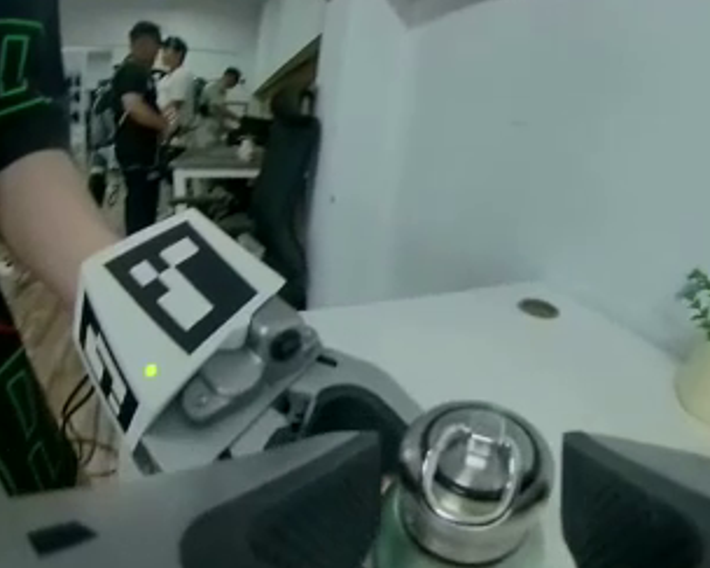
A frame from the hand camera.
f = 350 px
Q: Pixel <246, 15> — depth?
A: 131.8 in
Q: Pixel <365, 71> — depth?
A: 37.2 in
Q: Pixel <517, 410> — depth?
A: 11.8 in
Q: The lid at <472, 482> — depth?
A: 3.3 in
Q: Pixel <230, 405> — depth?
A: 6.3 in
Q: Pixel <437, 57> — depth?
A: 31.0 in
